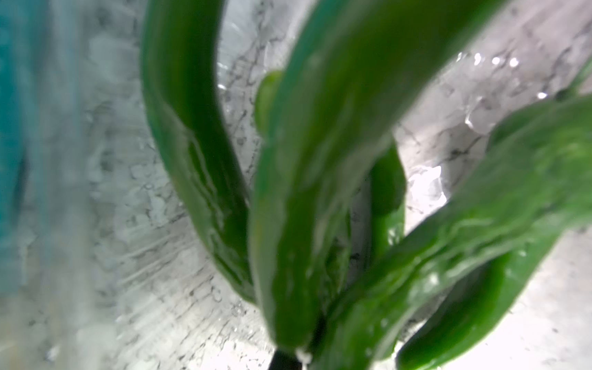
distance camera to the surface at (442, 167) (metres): 0.078
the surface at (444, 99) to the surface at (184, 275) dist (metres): 0.129
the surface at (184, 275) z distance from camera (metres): 0.115
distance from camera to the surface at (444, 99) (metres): 0.072
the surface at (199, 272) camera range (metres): 0.112
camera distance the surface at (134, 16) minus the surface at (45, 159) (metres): -0.026
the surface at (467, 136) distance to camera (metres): 0.074
